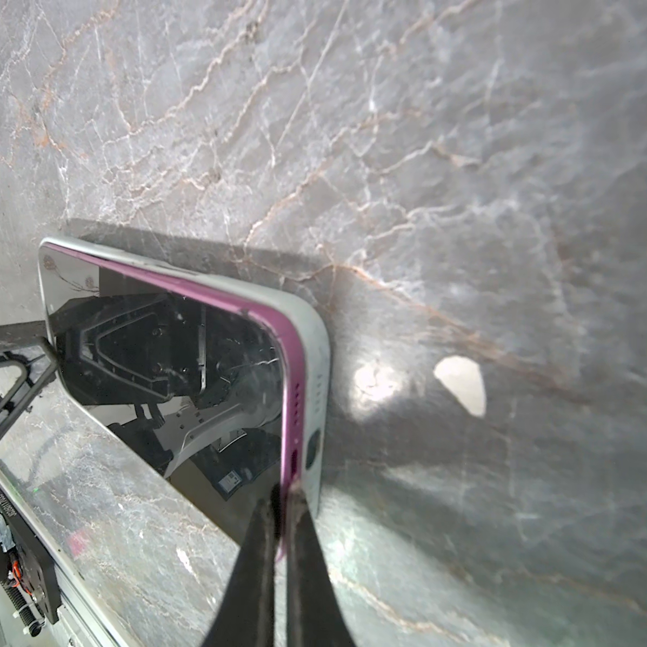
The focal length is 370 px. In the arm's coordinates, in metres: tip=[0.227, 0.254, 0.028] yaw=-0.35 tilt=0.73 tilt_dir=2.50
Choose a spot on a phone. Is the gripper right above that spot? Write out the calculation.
Phone: at (195, 359)
Where the gripper would land: (314, 482)
Error right in the image ≈ -0.033 m
Error up in the image ≈ 0.033 m
Image right, in the arm's axes = (cos(yaw), sin(yaw)) = (cos(-0.35), sin(-0.35)) = (0.939, -0.343)
Image up, in the arm's axes = (-sin(yaw), cos(yaw)) = (0.343, 0.939)
Move = error right × image right + error up × image up = -0.033 × (0.939, -0.343) + 0.033 × (0.343, 0.939) = (-0.020, 0.042) m
Goal = tip + move = (0.227, 0.254) + (-0.020, 0.042) = (0.207, 0.296) m
Distance to move = √((-0.020)² + 0.042²) = 0.047 m
Lined up (within 0.02 m)? 0.047 ≥ 0.02, so no
